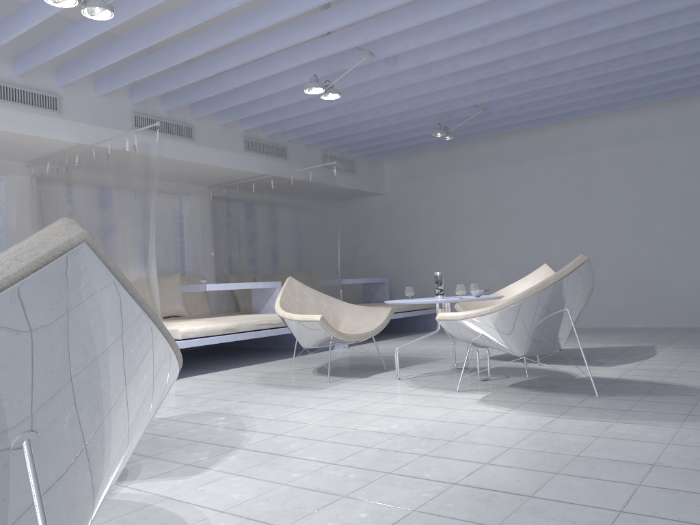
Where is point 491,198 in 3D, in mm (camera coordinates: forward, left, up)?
(8082, -1891, 852)

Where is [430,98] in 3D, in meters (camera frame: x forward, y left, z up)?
(6.15, -0.81, 1.67)

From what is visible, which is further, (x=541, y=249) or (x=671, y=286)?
(x=541, y=249)

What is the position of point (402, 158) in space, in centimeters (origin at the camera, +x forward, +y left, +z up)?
(891, -78, 153)

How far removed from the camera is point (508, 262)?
7952mm

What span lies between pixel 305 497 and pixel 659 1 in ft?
13.8

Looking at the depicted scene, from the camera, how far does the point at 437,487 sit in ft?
6.32

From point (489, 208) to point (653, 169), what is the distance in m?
2.02

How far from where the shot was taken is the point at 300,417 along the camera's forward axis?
10.1 ft

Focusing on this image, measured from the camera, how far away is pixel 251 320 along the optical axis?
17.4 feet

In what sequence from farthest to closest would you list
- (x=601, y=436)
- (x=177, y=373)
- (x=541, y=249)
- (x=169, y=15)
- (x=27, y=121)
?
(x=541, y=249)
(x=27, y=121)
(x=169, y=15)
(x=601, y=436)
(x=177, y=373)

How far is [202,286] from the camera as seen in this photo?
19.6 feet

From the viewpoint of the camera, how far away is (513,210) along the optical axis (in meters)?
7.91

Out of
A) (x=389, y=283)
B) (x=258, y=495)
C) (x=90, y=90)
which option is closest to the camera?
(x=258, y=495)

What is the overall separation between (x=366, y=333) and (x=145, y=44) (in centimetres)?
262

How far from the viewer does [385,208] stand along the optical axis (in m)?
9.08

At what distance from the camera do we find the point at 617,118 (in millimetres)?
7152

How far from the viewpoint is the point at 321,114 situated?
6535mm

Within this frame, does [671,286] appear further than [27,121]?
Yes

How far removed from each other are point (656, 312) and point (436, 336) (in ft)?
8.21

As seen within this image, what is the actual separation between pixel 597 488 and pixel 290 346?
16.6 feet

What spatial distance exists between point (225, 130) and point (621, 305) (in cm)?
496

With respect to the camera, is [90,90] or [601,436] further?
[90,90]
